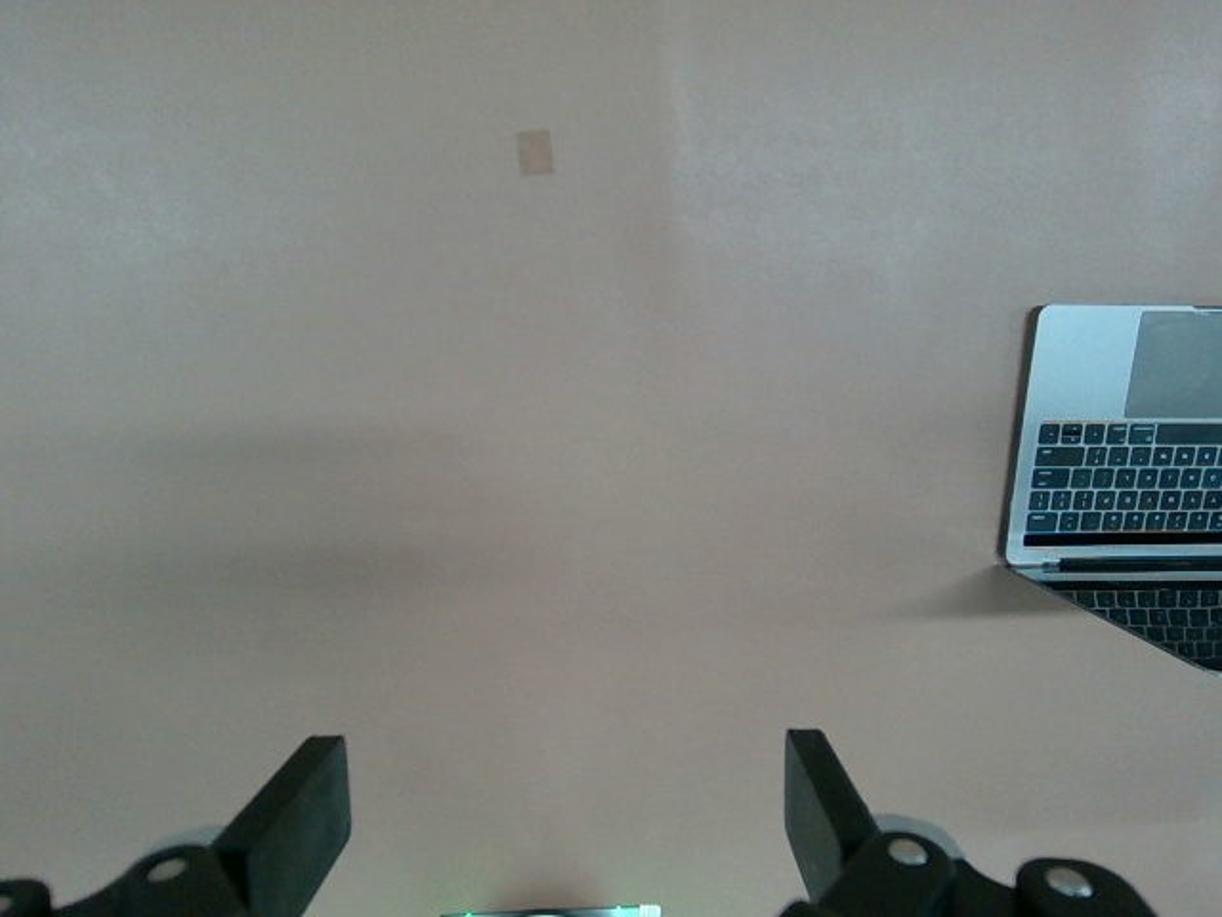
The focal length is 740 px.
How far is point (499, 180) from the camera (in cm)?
51.6
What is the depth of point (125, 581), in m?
0.564
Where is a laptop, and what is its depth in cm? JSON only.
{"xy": [1114, 514], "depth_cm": 60.2}
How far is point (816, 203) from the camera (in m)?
0.533
